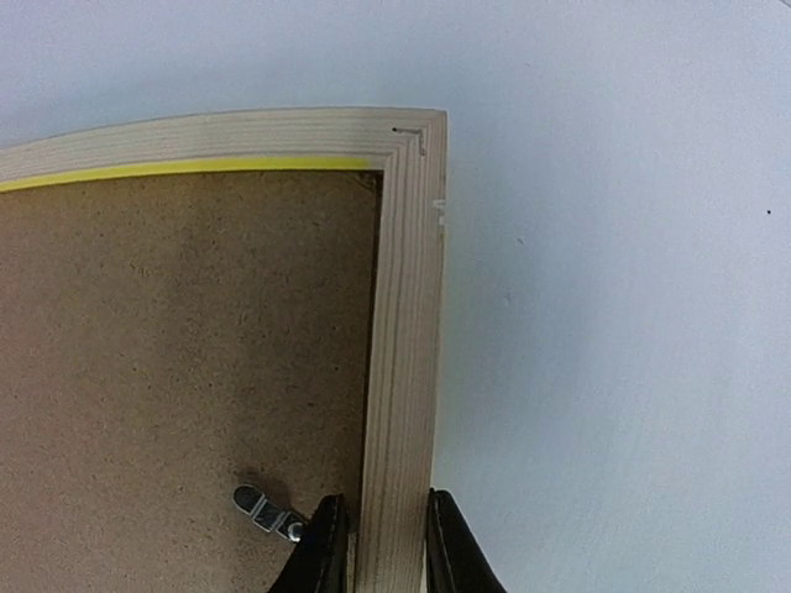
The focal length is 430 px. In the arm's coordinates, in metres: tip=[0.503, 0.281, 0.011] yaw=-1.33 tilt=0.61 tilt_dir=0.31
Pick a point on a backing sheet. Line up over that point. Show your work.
Backing sheet: at (186, 358)
Spot straight below the gripper: (384, 513)
Error right in the image ≈ -0.051 m
Error up in the image ≈ 0.038 m
Image right, in the arm's axes = (cos(yaw), sin(yaw)) = (cos(-1.33), sin(-1.33)) = (0.238, -0.971)
Image up, in the arm's axes = (-sin(yaw), cos(yaw)) = (0.971, 0.238)
Move = error right × image right + error up × image up = -0.051 × (0.238, -0.971) + 0.038 × (0.971, 0.238) = (0.025, 0.059) m
New position = tip + move = (0.503, 0.281) + (0.025, 0.059) = (0.528, 0.340) m
Distance to move = √(0.025² + 0.059²) = 0.064 m
Lined up to begin with (within 0.02 m)? 0.064 ≥ 0.02, so no
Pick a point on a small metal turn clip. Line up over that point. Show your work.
Small metal turn clip: at (266, 509)
Spot straight below the gripper: (384, 513)
Error right in the image ≈ -0.030 m
Error up in the image ≈ -0.002 m
Image right, in the arm's axes = (cos(yaw), sin(yaw)) = (cos(-1.33), sin(-1.33)) = (0.238, -0.971)
Image up, in the arm's axes = (-sin(yaw), cos(yaw)) = (0.971, 0.238)
Move = error right × image right + error up × image up = -0.030 × (0.238, -0.971) + (-0.002) × (0.971, 0.238) = (-0.009, 0.029) m
New position = tip + move = (0.503, 0.281) + (-0.009, 0.029) = (0.494, 0.310) m
Distance to move = √((-0.009)² + 0.029²) = 0.030 m
Lined up to begin with (within 0.02 m)? 0.030 ≥ 0.02, so no
